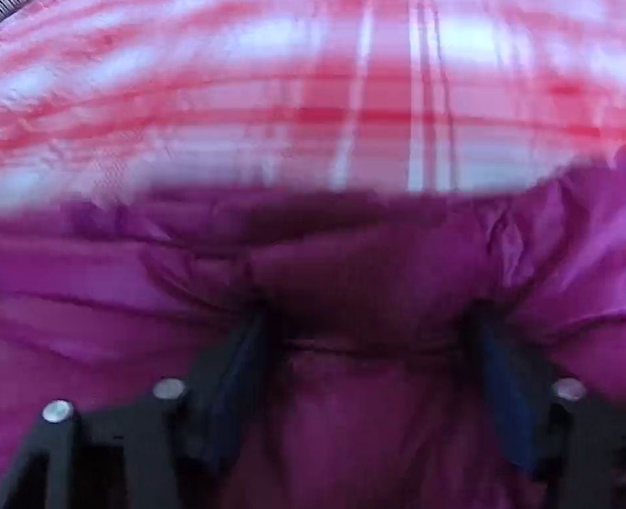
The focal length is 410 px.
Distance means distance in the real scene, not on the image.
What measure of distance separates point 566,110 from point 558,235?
163 mm

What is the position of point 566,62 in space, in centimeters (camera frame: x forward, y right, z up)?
(24.7, 19.8, 14.9)

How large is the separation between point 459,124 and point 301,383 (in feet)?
0.59

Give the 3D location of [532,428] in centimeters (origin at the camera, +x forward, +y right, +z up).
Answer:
(6.4, 4.0, -3.5)

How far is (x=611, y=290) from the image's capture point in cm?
10.0

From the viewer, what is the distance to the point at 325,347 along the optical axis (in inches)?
4.73

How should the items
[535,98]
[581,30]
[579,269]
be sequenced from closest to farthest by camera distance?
[579,269] < [535,98] < [581,30]

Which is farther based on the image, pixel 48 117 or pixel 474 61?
pixel 48 117

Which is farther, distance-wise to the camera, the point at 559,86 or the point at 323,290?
the point at 559,86

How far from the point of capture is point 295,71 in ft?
0.88

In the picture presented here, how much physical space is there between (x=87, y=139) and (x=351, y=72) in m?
0.20

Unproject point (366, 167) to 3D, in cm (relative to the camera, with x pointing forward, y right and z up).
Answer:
(20.5, 2.7, 4.5)

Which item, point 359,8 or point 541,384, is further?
point 359,8

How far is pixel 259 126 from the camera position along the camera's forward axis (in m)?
0.24

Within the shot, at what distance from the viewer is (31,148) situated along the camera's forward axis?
271mm

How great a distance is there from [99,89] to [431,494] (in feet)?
1.24

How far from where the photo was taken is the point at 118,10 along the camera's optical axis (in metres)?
0.47

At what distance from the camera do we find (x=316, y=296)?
0.12 meters

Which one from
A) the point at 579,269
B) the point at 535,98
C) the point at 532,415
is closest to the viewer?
the point at 532,415

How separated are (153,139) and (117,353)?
16.8cm

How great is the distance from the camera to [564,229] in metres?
0.11

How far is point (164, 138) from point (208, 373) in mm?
201

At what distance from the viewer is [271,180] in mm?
207
